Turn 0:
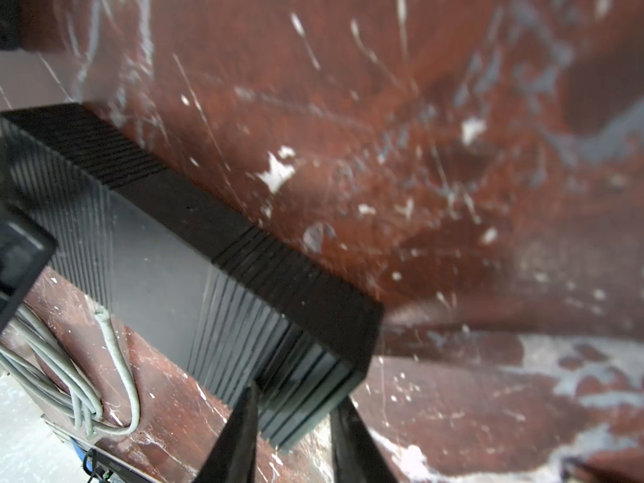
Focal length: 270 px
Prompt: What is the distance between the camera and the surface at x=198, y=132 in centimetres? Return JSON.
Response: {"answer_cm": 8.8}

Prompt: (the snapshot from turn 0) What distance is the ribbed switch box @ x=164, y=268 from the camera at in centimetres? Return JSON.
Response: {"answer_cm": 8.2}

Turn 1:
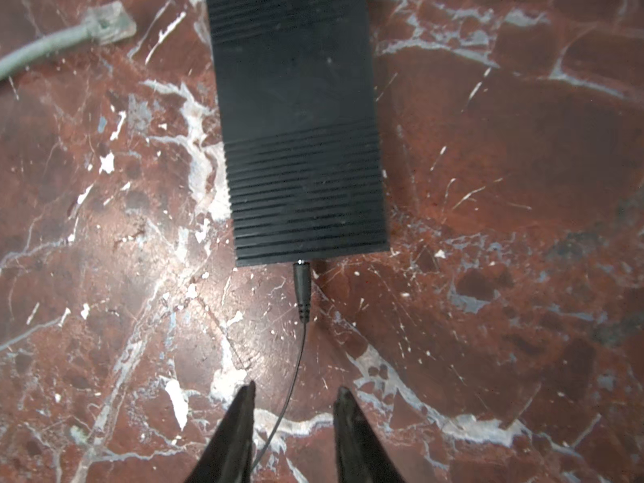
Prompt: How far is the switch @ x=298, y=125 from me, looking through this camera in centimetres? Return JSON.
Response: {"answer_cm": 11.3}

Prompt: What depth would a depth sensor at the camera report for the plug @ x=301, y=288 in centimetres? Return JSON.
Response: {"answer_cm": 12.6}

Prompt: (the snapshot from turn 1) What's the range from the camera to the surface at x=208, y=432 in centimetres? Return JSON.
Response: {"answer_cm": 14.7}

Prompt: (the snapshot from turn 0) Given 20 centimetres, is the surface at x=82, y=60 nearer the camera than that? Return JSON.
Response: {"answer": true}

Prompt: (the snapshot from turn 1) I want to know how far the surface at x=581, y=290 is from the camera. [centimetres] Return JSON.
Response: {"answer_cm": 14.2}

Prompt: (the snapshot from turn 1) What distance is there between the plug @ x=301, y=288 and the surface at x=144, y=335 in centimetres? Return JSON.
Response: {"answer_cm": 9.9}

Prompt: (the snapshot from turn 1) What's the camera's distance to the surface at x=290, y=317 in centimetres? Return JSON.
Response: {"answer_cm": 14.4}

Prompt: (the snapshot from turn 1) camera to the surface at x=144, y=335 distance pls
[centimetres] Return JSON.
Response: {"answer_cm": 14.5}

